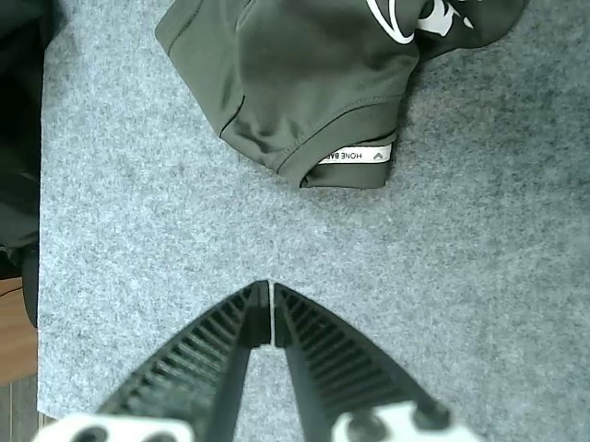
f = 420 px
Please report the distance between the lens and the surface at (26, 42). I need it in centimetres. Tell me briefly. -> Looking through the camera, the surface at (26, 42) is about 36.0 cm away.
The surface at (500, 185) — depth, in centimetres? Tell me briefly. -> Looking through the camera, the surface at (500, 185) is about 24.8 cm away.
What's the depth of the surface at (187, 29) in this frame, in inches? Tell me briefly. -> The camera sees the surface at (187, 29) at a depth of 11.9 in.
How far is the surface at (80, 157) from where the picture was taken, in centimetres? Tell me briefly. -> From the viewpoint of this photo, the surface at (80, 157) is 36.6 cm away.
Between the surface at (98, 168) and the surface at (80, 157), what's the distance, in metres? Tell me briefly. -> The surface at (80, 157) lies at a distance from the surface at (98, 168) of about 0.022 m.
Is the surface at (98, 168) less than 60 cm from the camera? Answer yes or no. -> Yes.
